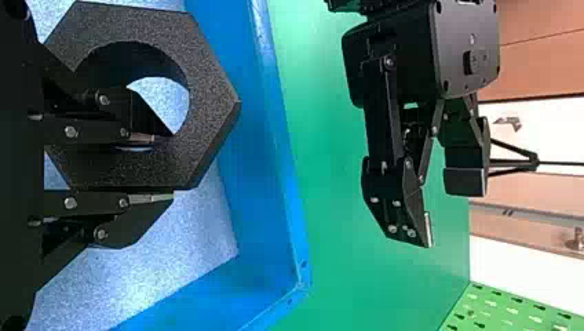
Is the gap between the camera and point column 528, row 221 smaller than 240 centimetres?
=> yes
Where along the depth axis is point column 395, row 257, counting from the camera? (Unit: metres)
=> Estimated at 0.593 metres.
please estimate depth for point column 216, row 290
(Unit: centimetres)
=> Maybe 28.9 centimetres.
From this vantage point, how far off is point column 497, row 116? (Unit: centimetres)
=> 218.7 centimetres from the camera.
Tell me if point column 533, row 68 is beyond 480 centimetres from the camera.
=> no
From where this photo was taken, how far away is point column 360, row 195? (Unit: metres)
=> Depth: 0.494 metres.
